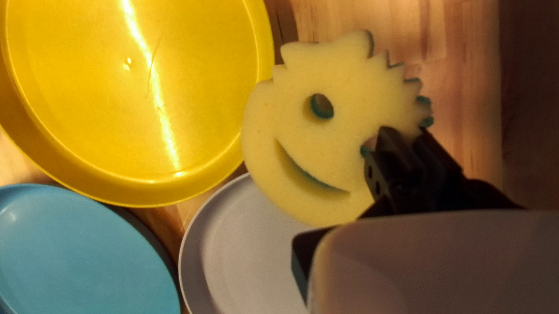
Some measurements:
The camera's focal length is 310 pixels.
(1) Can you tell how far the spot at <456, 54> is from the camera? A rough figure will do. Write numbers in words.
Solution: Twenty-two centimetres
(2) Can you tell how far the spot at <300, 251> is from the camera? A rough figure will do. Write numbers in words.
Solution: Ten centimetres
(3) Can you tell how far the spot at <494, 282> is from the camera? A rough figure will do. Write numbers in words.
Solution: Six centimetres
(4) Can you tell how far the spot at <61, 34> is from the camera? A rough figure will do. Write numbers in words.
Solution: Twenty-five centimetres
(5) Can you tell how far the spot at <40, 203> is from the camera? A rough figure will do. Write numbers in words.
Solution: Thirty-one centimetres
